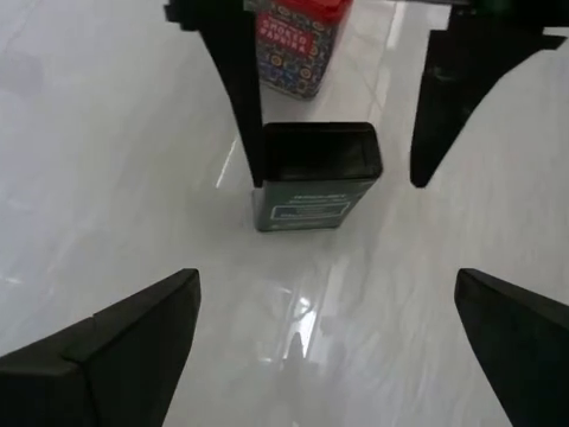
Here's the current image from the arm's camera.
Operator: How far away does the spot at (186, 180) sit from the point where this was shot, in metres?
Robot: Approximately 0.251 m.
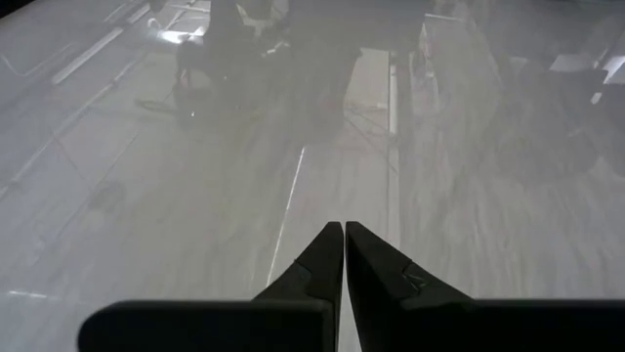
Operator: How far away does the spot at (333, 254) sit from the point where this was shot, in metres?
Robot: Approximately 0.078 m.
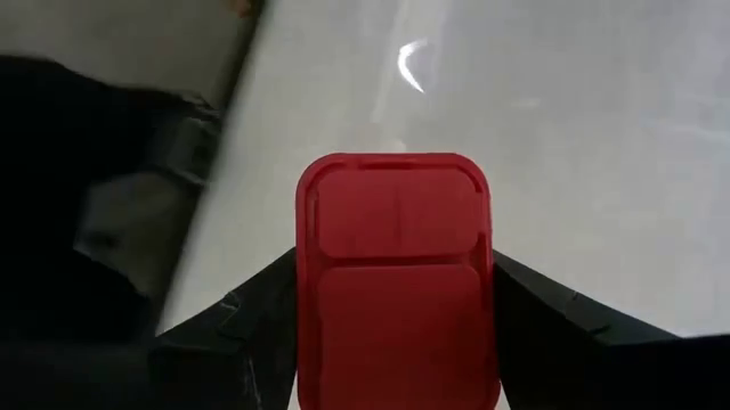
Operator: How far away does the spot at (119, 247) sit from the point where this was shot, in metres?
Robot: Approximately 0.300 m.
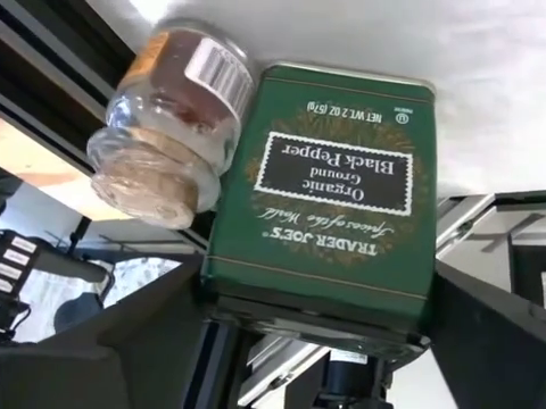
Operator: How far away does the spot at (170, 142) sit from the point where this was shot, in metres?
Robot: Approximately 0.100 m.
